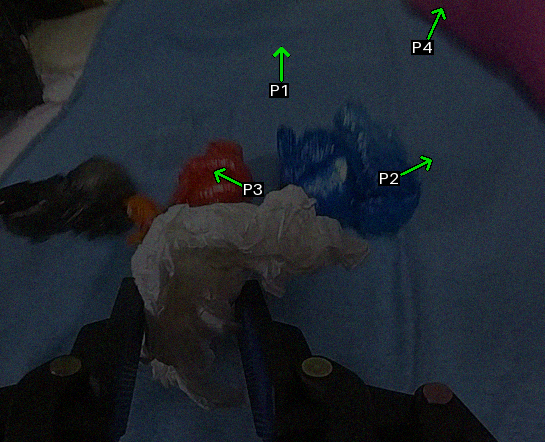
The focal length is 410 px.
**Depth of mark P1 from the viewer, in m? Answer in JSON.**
{"value_m": 0.509}

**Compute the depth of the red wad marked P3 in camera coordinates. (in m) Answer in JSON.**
{"value_m": 0.309}

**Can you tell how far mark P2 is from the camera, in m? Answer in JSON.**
{"value_m": 0.305}

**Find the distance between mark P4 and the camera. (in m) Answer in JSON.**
{"value_m": 0.406}

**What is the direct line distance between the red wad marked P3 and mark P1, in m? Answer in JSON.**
{"value_m": 0.284}

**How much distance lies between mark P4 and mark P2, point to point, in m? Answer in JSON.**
{"value_m": 0.235}

